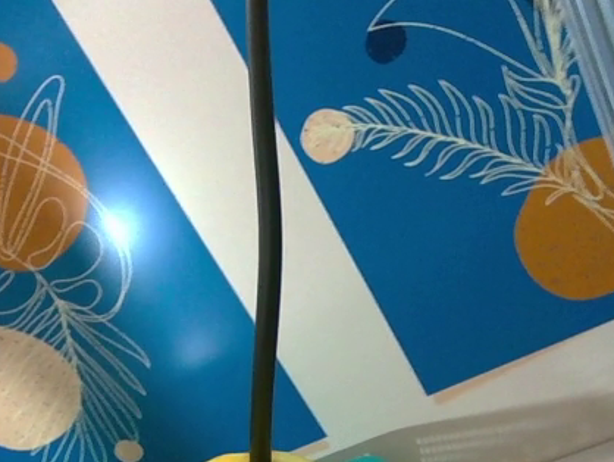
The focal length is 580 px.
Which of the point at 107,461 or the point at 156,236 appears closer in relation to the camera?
the point at 156,236

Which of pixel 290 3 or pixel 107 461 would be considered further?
pixel 107 461

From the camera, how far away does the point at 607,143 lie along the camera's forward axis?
55.6cm

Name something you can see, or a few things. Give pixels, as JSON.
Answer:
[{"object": "black cable", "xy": [263, 221]}]

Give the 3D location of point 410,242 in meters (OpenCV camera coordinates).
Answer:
(0.101, 0.012, 0.586)

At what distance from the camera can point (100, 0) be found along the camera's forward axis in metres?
0.513

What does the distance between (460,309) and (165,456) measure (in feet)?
1.269

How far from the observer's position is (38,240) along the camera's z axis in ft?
1.910

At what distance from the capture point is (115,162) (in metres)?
0.558

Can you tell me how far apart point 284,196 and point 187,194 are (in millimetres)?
96

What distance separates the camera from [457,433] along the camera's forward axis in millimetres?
658

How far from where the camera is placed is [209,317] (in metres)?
0.610

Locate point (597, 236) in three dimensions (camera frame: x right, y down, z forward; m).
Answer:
(0.279, 0.006, 0.585)

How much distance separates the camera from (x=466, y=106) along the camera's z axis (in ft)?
1.789

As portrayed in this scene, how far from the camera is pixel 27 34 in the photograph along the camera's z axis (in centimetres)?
52.1

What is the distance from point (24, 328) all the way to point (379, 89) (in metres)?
0.454

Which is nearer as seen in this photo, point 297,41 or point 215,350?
point 297,41

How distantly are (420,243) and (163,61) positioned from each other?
30.0 cm
